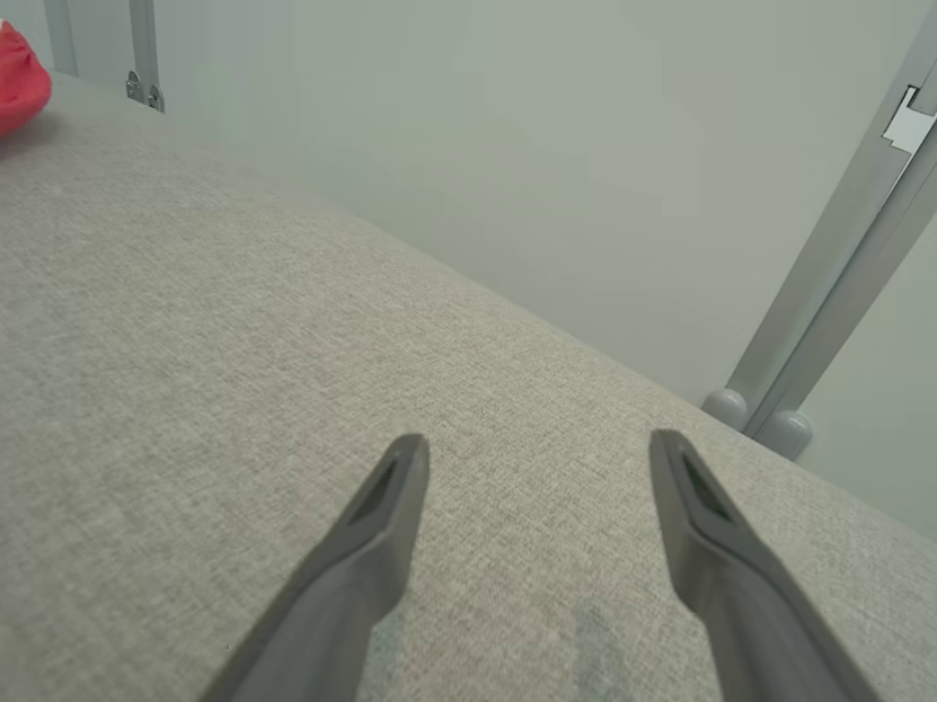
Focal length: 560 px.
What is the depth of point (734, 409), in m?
0.493
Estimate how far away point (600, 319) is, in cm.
54.3
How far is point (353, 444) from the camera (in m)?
0.143
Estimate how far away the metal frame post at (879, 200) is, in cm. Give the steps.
Actual size ~ 6.7 cm
Edge pixels: (842, 178), (926, 228)
Size in pixels = sqrt((926 - 842)**2 + (228 - 178)**2) = 98 px
Distance = focal length * actual size / size in pixels = 560 * 6.7 / 98 = 38.3 cm
